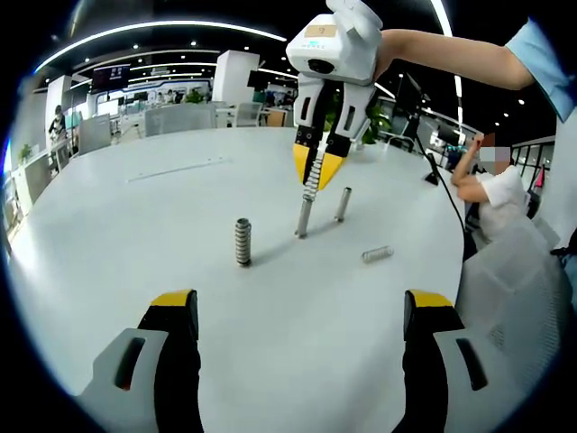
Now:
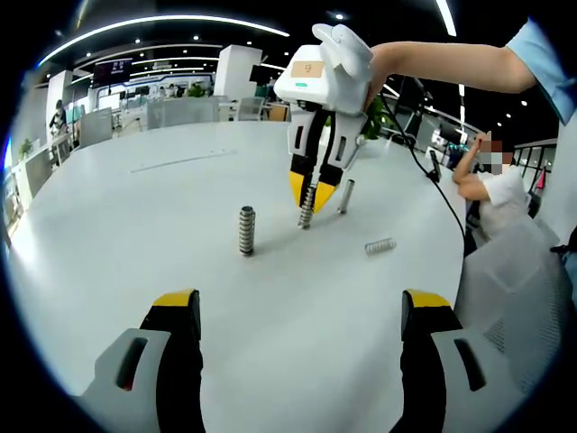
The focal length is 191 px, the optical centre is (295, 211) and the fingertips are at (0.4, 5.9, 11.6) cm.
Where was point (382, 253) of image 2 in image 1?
[380, 261]
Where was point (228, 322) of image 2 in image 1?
[227, 329]
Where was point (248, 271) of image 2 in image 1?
[246, 281]
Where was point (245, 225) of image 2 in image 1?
[241, 236]
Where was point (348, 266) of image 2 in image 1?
[346, 275]
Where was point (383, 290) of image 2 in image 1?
[382, 298]
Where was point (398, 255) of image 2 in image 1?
[397, 262]
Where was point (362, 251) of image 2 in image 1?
[360, 259]
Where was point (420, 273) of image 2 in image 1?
[418, 278]
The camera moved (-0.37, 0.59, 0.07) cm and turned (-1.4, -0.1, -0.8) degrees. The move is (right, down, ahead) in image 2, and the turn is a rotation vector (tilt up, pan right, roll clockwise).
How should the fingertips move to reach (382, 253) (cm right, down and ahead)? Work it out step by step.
Match in image 1: (380, 261)
Lens distortion: small
With the camera's turn undone = (380, 261) rotated by (1.4, 0.1, 0.8) degrees = (379, 257)
Parallax in y = 257 − 253 = 4 px, too small to triangulate
Estimated depth ≈ 23.5 cm
Right of the camera ≈ 11.7 cm
Down from the camera ≈ 5.7 cm
From the fingertips = (right, down, depth) − fingertips = (11.7, 5.7, 23.5) − (0.4, 5.9, 11.6) = (11.3, -0.2, 11.9) cm
Would closing now pinch that exact spot? no
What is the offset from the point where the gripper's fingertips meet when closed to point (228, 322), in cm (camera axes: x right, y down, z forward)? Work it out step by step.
Match in image 1: (227, 329)
Lens distortion: too large to triangulate
Estimated depth ≈ 13.1 cm
Right of the camera ≈ -5.5 cm
Down from the camera ≈ 9.2 cm
From the fingertips = (right, down, depth) − fingertips = (-5.5, 9.2, 13.1) − (0.4, 5.9, 11.6) = (-5.9, 3.3, 1.5) cm
Would closing now pinch that exact spot? no
